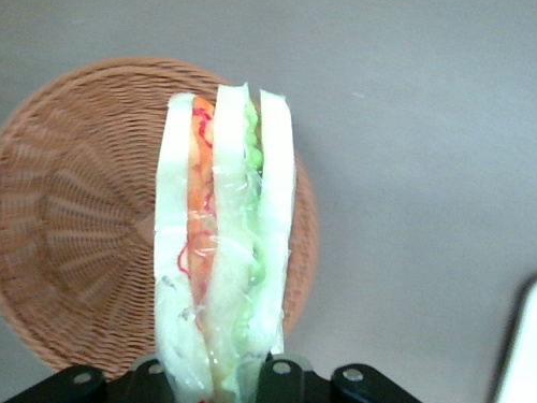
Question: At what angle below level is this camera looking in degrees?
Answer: 83 deg

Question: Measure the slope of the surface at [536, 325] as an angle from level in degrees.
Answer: 4 deg

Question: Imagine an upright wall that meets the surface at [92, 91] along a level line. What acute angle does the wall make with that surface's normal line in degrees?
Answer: 57 deg

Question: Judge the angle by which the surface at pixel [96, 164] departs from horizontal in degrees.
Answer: 2 deg

